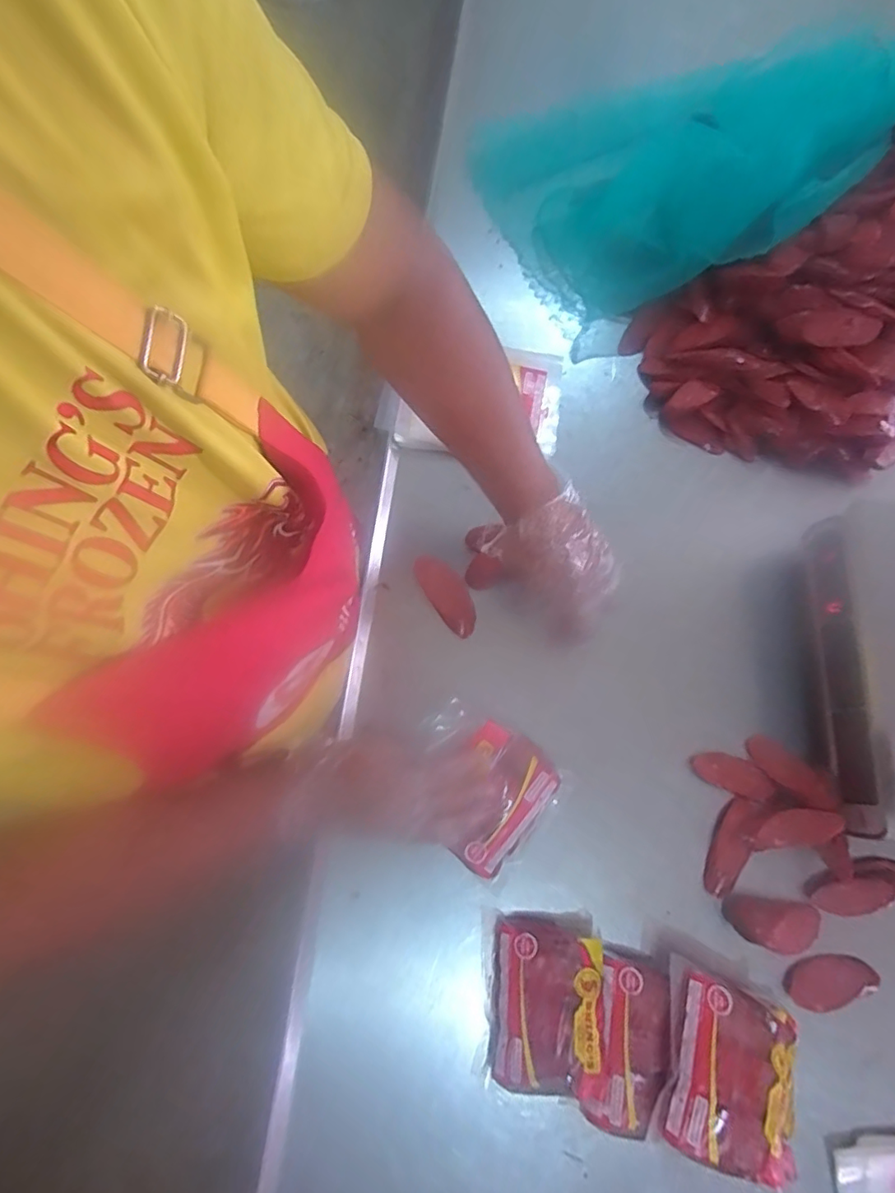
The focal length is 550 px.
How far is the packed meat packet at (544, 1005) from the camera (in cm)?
53.3
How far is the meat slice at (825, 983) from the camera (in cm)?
56.3
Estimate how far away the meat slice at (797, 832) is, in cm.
58.3
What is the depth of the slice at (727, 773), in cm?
62.1
